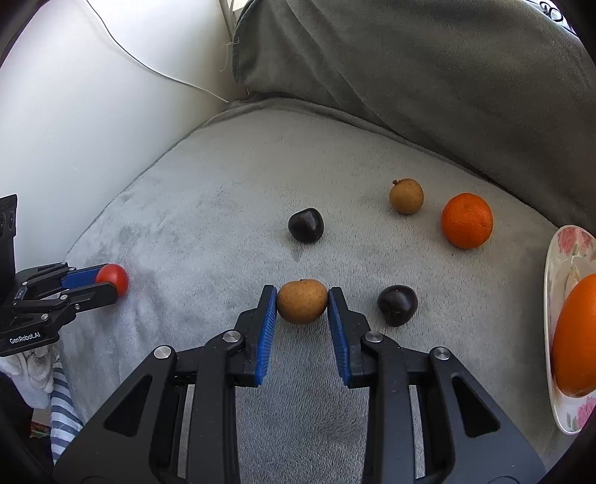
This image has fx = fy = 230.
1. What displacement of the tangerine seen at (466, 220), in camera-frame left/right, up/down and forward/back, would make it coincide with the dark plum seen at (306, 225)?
10.6 centimeters to the left, then 0.3 centimeters down, then 3.3 centimeters forward
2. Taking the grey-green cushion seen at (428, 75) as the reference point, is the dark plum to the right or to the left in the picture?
Left
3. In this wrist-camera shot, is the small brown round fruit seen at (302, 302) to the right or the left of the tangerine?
Left
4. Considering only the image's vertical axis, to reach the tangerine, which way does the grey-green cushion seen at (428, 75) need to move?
Down
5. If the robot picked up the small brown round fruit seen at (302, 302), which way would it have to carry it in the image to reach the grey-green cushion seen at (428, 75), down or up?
Up
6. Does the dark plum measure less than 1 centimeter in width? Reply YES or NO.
NO
